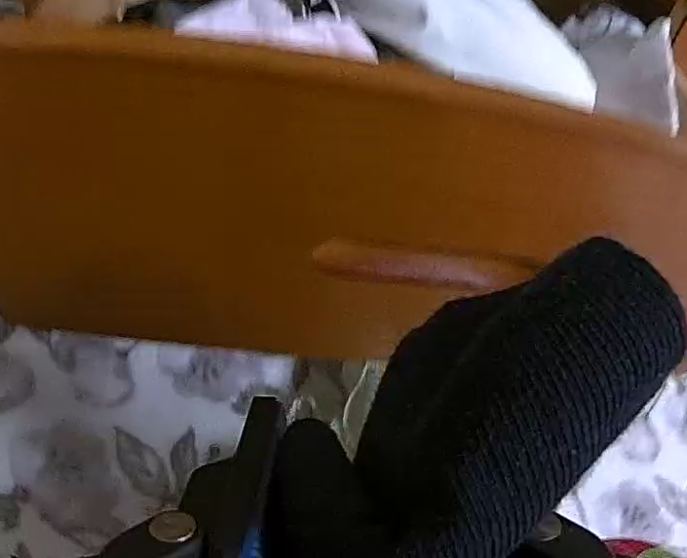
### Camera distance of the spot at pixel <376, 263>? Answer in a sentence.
That's 22 cm.

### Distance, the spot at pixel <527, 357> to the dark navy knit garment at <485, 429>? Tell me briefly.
About 1 cm, straight-line.

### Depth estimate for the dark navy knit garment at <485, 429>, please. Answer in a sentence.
The depth is 7 cm.

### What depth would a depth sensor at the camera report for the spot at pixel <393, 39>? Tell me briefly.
Estimated at 26 cm.

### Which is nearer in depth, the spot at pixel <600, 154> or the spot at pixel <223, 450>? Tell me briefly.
The spot at pixel <600, 154>.

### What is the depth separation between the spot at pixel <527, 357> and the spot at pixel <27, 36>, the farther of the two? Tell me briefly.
7 cm more distance.

